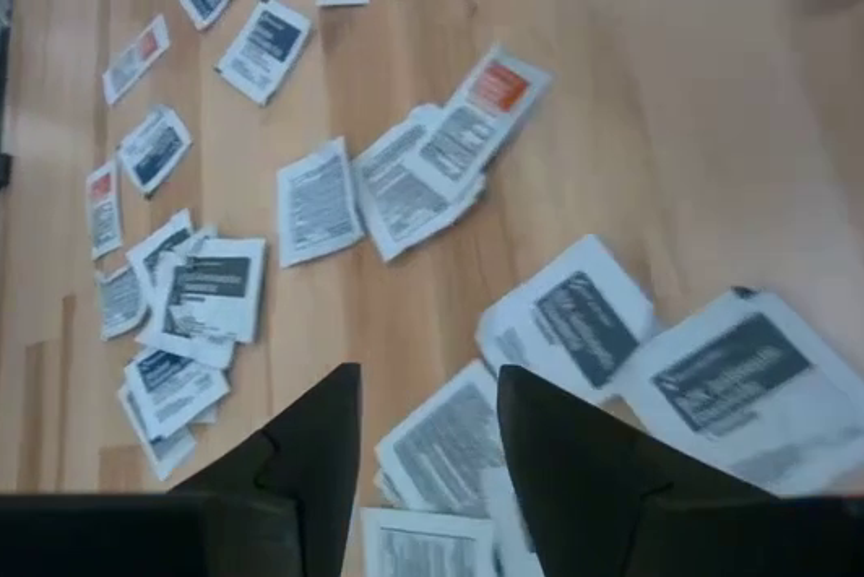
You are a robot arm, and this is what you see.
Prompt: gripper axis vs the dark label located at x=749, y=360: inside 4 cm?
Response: Nope

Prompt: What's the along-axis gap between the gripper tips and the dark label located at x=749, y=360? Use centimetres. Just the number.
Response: 4.2

